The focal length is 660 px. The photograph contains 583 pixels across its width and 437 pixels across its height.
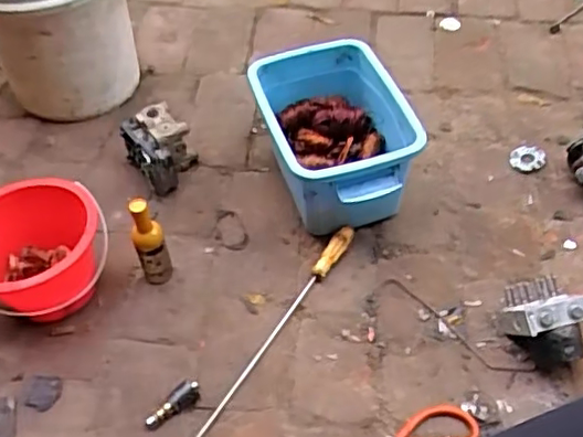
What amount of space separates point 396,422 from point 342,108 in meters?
0.476

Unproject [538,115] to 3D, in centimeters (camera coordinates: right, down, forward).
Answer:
(40.5, -17.0, 107.6)

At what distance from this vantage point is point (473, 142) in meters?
1.077

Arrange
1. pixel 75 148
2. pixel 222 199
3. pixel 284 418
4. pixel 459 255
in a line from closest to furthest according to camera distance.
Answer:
pixel 284 418, pixel 459 255, pixel 222 199, pixel 75 148

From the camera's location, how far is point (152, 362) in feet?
2.892

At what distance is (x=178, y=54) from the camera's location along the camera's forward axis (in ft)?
4.348

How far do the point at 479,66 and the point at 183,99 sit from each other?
1.770ft

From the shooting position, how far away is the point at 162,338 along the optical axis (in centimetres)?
90.8

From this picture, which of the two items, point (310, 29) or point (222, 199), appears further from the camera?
point (310, 29)

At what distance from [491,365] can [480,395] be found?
44 mm

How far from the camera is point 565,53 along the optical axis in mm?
1151

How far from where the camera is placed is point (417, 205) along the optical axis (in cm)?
101.1

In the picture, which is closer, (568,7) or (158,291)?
(158,291)

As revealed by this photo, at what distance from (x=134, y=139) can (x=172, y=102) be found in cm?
20.2

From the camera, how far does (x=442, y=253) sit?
0.948m

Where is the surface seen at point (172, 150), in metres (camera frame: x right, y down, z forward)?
(-0.191, -0.109, 1.070)

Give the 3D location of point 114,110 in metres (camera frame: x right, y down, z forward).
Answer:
(-0.324, -0.197, 1.218)

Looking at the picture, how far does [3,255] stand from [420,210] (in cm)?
61.1

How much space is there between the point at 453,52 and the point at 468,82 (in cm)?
9.6

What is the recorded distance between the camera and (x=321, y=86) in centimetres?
104.5

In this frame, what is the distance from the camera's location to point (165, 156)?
3.409 ft

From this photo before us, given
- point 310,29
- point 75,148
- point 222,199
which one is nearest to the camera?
point 222,199

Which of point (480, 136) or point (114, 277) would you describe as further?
point (480, 136)
